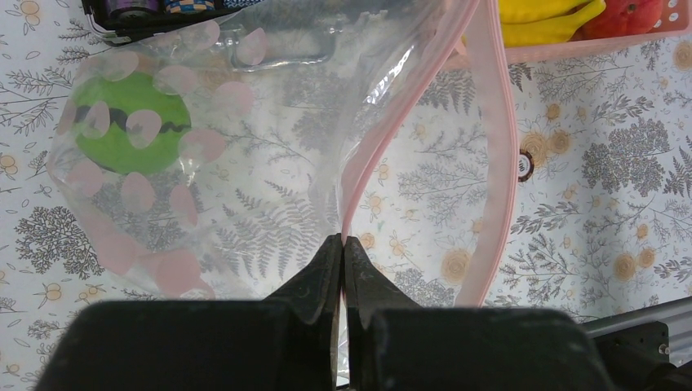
(1) Does the red fruit appear on the right-hand side relative to the gripper?
[A] Yes [B] No
Solution: [A] Yes
(2) What is the depth gap between the gripper fingertips and the red fruit, along the approach direction only?
[A] 16.1 cm [B] 110.8 cm [C] 30.6 cm [D] 58.2 cm
Solution: [C] 30.6 cm
